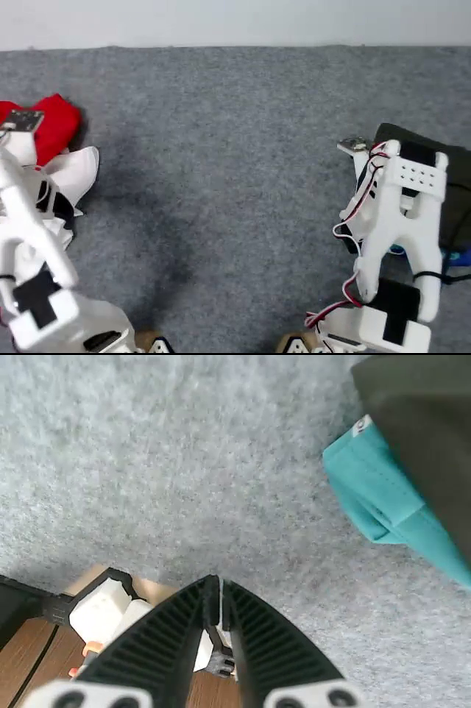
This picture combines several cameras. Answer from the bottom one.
Prompt: Looking at this photo, is pixel (x=269, y=636) farther from the camera than the teal shirt located at (x=383, y=502)?
Response: No

Prompt: The teal shirt located at (x=383, y=502) to pixel (x=112, y=654), how far? Answer in a sentence.
Response: The estimated distance from pixel (x=112, y=654) to the teal shirt located at (x=383, y=502) is 101 millimetres.

Prompt: Of the two, pixel (x=29, y=366) and pixel (x=93, y=519), which is closest to the camera? Answer in a sentence.
Response: Of the two, pixel (x=29, y=366) and pixel (x=93, y=519), the one nearest the camera is pixel (x=29, y=366).

Prompt: Checking: how far is pixel (x=386, y=505) from my camera right now? Answer in a sentence.
Response: From where the picture was taken, pixel (x=386, y=505) is about 121 millimetres away.

